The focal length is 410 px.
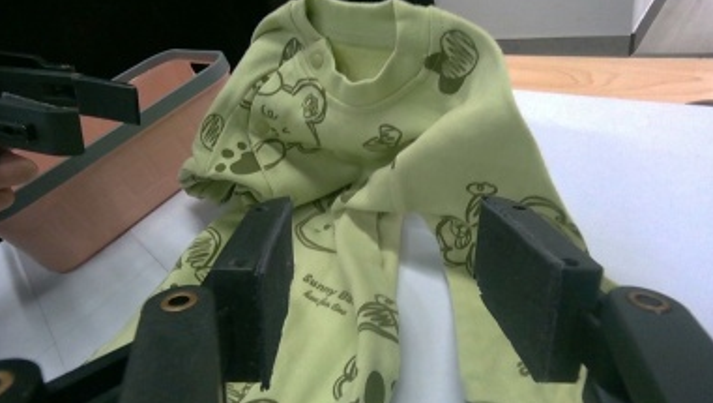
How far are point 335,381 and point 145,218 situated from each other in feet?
0.932

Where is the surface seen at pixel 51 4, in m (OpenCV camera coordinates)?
(-0.755, -0.487, 0.983)

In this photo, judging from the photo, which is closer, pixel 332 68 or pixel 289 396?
pixel 289 396

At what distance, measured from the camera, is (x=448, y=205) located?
213 millimetres

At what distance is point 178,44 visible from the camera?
4.043 ft

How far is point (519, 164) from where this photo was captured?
0.177m

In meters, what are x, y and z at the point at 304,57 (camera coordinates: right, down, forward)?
(-0.033, -0.090, 0.253)

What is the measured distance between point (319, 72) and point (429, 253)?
130mm

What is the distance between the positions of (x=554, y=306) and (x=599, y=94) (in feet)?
1.126

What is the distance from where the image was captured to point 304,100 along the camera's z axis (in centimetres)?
25.5

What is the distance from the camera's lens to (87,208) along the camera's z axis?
13.88 inches

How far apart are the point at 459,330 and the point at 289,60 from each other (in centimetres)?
18.9

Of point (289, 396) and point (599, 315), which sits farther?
point (289, 396)

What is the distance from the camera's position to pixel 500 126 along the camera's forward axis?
6.82 inches

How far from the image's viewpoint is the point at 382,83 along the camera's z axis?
219 mm

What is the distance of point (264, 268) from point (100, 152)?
34.6cm

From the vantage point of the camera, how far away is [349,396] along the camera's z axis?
0.183 meters

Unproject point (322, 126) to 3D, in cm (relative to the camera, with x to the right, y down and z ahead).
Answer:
(-2.1, -4.7, 25.5)

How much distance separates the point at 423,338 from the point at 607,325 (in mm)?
158

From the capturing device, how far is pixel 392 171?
0.723ft

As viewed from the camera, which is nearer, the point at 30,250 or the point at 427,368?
the point at 427,368

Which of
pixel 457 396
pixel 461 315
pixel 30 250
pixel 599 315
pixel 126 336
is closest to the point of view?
pixel 599 315

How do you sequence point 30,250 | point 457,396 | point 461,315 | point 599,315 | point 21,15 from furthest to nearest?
point 21,15 → point 30,250 → point 461,315 → point 457,396 → point 599,315
